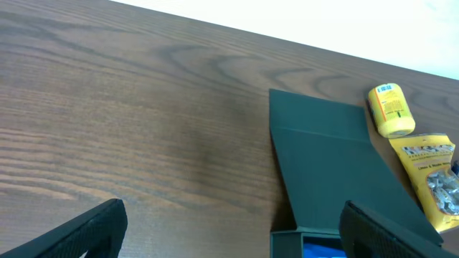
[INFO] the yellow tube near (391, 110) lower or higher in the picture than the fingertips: Higher
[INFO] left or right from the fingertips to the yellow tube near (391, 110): Right
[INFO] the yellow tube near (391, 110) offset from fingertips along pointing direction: 12.7 in
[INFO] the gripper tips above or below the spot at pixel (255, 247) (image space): Above
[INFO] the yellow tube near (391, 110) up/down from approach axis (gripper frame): Down: 3.2 in
